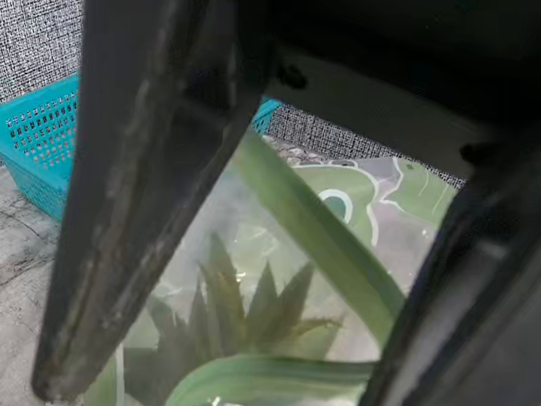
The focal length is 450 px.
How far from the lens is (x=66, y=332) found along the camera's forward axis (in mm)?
71

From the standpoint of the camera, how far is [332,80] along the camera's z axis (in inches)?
4.08

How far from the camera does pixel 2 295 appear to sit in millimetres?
418

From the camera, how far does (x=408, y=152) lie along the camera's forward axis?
0.366ft

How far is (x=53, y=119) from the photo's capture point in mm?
588
